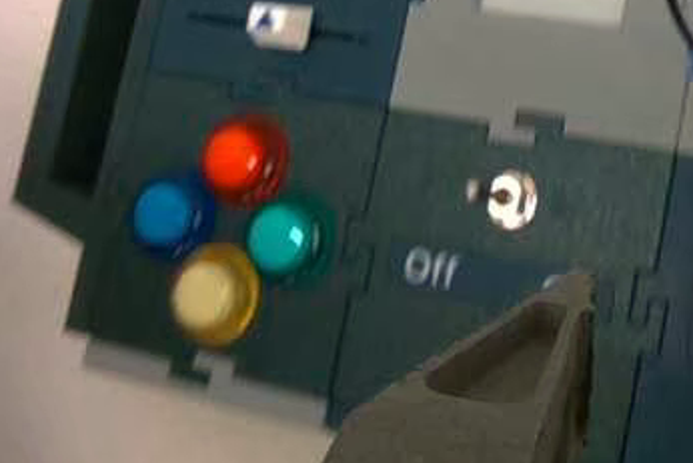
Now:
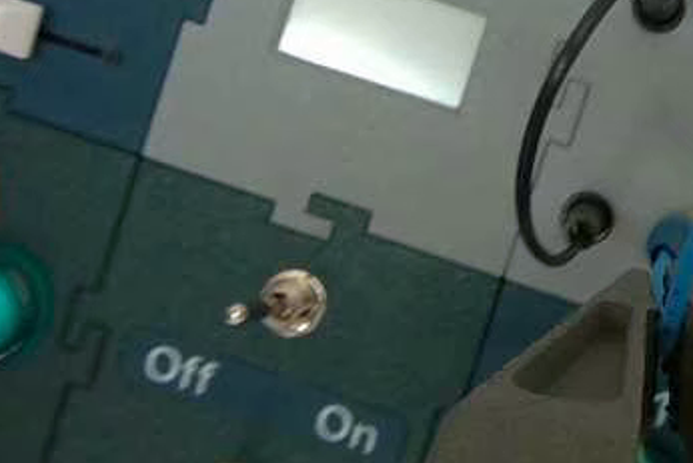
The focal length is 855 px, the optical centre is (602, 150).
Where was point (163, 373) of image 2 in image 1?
[419, 272]
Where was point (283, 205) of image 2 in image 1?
[496, 124]
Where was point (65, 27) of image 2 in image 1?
[328, 23]
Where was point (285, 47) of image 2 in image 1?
[485, 5]
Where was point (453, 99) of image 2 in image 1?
[615, 19]
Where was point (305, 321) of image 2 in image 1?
[522, 213]
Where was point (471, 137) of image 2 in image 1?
[633, 45]
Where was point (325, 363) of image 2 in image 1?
[541, 244]
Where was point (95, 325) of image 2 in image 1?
[366, 242]
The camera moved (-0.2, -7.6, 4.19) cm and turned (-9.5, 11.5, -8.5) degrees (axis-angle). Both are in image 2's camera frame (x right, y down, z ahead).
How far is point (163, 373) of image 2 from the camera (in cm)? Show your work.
Match in image 1: (419, 272)
Lens distortion: small
Without the rotation = (419, 272) rotated by (9.5, -11.5, 8.5) degrees = (225, 90)
Shift in y = 90 - 373 = -283 px
Pixels from centre = 90 - 150 = -60 px
Depth = (focal length * move down - pixels from centre * move ahead) / shift = (855 * (-7.6) - (-60) * 4.19) / (-283) = (-6498 - (-251.4)) / (-283) = -6246.6 / (-283) = 22.1 cm
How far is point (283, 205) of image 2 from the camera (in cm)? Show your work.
Match in image 1: (496, 124)
Lens distortion: small
Without the rotation = (496, 124) rotated by (9.5, -11.5, 8.5) degrees = (327, -55)
Shift in y = -55 - 205 = -260 px
Pixels from centre = -55 - 150 = -205 px
Depth = (focal length * move down - pixels from centre * move ahead) / shift = (855 * (-7.6) - (-205) * 4.19) / (-260) = (-6498 - (-858.95)) / (-260) = -5639.05 / (-260) = 21.7 cm
